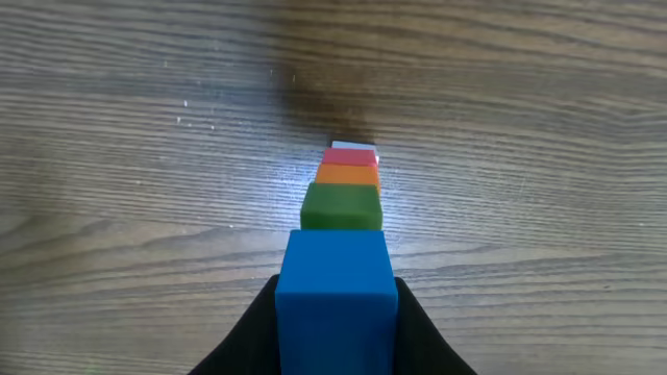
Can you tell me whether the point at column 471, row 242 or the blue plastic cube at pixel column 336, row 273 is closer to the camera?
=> The blue plastic cube at pixel column 336, row 273.
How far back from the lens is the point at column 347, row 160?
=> It's roughly 15.3 centimeters from the lens.
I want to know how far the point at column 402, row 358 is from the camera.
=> Maybe 6.8 centimeters.
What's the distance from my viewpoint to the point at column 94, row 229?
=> 23.1 centimeters, roughly.
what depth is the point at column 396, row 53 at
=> Roughly 18.7 centimeters.
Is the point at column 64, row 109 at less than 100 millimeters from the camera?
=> no
